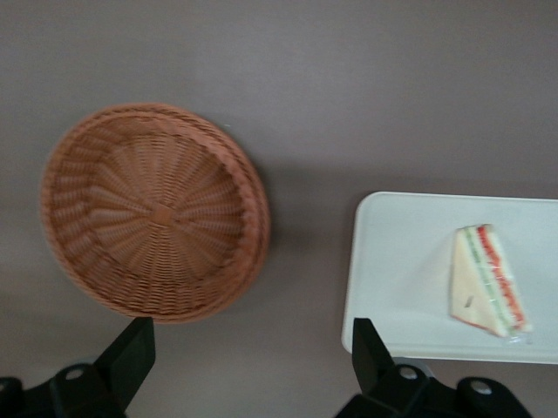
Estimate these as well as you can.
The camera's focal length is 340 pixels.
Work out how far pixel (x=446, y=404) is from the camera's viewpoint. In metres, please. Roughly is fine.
approximately 0.10 m

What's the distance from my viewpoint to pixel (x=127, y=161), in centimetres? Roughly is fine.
approximately 45 cm

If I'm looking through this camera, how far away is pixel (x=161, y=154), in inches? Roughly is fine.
approximately 18 in

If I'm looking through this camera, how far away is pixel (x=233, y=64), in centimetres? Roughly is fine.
approximately 43 cm

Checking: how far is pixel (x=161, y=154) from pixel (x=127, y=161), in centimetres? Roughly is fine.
approximately 5 cm

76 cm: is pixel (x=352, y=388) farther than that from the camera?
no

